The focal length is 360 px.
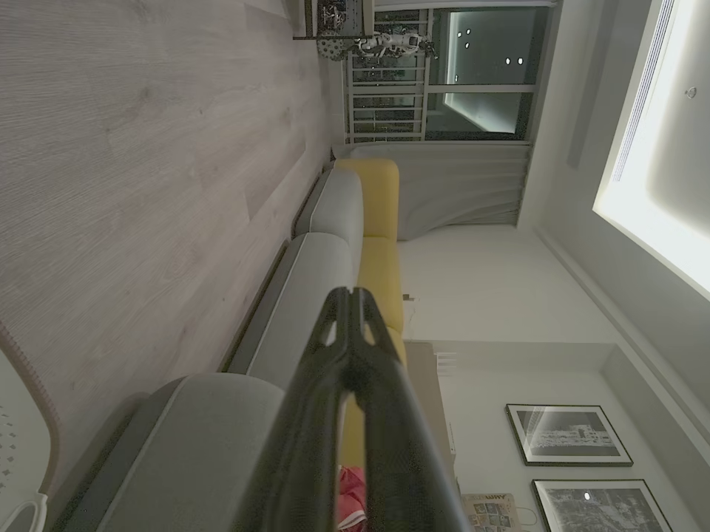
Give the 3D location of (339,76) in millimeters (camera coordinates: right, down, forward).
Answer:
(-160, -1947, 3631)

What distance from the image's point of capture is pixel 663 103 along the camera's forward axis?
280.5 cm

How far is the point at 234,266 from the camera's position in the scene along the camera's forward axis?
128.9 centimetres

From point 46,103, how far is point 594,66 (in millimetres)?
4446

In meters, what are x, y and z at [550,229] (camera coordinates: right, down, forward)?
(2.284, -0.430, 4.175)

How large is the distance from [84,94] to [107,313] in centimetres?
39.2

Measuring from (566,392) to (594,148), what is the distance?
243.5cm

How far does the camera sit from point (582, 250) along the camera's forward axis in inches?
140.94

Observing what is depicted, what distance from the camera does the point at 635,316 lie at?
9.352ft

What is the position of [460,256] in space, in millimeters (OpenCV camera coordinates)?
(1081, -106, 3721)

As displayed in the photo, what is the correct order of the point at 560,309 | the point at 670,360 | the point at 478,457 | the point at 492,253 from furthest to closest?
the point at 492,253, the point at 560,309, the point at 670,360, the point at 478,457

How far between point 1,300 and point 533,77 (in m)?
4.70

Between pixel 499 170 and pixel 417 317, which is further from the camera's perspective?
pixel 499 170

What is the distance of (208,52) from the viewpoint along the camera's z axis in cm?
104.0

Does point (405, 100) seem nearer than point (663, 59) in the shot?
No

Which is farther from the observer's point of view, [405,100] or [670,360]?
[405,100]

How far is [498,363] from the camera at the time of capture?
8.967 feet

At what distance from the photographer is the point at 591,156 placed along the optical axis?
3.54 m

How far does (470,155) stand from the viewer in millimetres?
3835

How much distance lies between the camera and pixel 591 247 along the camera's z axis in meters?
3.45

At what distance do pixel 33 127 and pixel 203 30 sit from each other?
2.276 feet

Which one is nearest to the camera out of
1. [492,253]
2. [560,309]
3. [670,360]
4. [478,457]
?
[478,457]

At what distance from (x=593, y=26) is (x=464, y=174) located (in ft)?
6.06
